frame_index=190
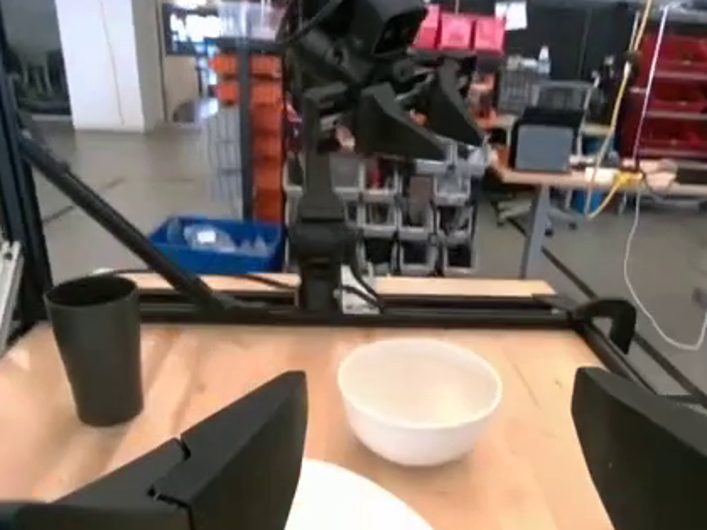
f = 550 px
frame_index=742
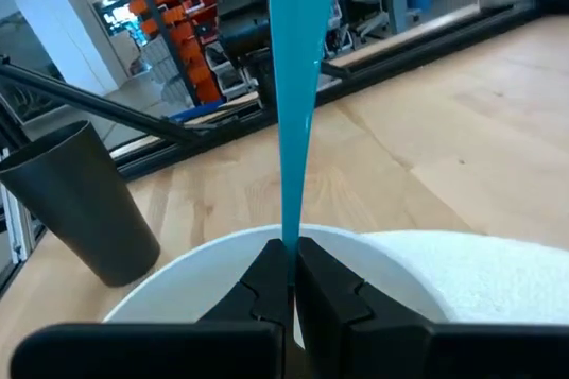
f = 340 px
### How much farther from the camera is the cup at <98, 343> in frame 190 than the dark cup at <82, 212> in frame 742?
0.218 m

